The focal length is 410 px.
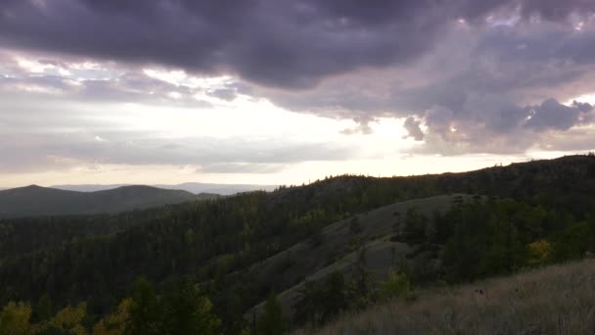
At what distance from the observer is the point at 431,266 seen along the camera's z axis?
33.3m

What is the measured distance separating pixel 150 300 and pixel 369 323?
3223 cm

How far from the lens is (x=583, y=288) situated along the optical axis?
31.8 ft

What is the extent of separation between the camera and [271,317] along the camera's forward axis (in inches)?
1275

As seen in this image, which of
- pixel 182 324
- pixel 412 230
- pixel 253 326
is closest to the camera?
pixel 182 324

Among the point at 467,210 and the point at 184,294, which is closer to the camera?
the point at 184,294

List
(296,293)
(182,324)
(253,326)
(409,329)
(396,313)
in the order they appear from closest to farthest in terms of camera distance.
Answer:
(409,329), (396,313), (182,324), (253,326), (296,293)

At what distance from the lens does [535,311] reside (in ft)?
26.8

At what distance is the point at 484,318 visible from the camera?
8391mm

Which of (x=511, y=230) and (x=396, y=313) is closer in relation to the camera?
(x=396, y=313)

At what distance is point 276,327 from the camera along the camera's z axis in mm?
30297

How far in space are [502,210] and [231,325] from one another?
44.1 meters

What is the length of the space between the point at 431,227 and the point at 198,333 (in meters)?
49.7

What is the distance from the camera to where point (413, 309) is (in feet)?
37.1

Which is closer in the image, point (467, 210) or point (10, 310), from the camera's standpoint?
point (467, 210)

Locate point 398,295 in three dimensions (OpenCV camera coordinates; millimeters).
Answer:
(4305, 5428, 17375)

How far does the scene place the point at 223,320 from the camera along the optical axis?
143ft

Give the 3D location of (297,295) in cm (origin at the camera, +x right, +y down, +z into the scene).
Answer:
(6, 1448, 4634)

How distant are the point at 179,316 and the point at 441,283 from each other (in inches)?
606

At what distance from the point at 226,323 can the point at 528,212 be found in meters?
49.1

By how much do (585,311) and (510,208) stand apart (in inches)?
2486

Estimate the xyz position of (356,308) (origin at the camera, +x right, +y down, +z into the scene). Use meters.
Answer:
(2.40, 5.70, 16.59)

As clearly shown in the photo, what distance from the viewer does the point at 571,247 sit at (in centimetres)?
2800
